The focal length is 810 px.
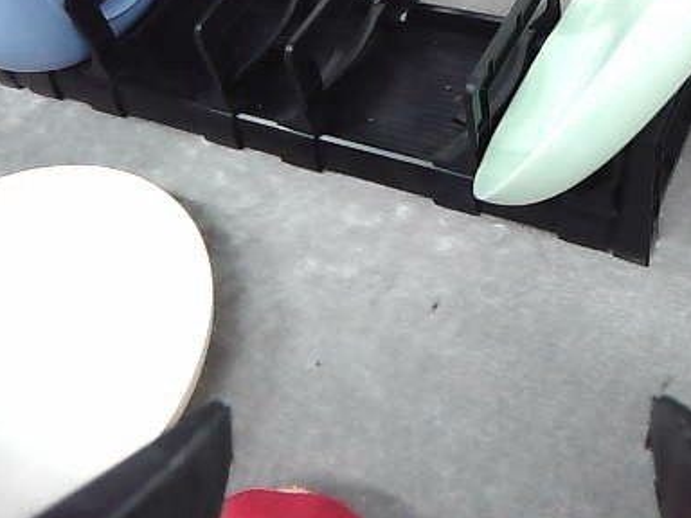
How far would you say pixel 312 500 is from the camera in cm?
26.7

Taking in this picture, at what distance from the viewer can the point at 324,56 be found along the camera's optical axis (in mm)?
429

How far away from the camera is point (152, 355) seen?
1.241ft

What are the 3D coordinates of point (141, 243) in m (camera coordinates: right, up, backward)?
(-0.099, 0.008, -0.415)

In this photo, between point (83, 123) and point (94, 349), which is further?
point (83, 123)

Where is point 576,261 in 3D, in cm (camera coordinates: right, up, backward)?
(10.1, -0.1, -34.9)

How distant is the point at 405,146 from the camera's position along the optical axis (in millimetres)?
405

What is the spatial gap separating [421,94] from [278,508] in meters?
0.240

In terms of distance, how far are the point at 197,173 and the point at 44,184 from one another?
2.88 inches

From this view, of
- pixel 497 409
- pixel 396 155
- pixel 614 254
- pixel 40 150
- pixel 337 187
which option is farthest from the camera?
pixel 40 150

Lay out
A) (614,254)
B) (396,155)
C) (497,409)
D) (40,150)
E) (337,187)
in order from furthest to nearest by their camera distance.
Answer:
(40,150)
(337,187)
(396,155)
(614,254)
(497,409)

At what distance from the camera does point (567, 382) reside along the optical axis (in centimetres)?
31.9

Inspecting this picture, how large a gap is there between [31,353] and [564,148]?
0.271 m

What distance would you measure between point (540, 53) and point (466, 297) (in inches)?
4.88

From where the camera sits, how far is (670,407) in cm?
11.9

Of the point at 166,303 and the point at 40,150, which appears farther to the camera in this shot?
the point at 40,150

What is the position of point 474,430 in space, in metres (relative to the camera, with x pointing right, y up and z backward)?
(0.051, -0.068, -0.319)

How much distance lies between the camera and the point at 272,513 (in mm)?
254

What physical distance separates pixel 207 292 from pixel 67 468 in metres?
0.091

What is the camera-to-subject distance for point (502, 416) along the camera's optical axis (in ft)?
1.044

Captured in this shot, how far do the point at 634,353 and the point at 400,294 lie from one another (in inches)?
4.11

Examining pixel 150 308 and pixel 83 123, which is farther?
pixel 83 123

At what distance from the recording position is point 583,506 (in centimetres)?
29.1
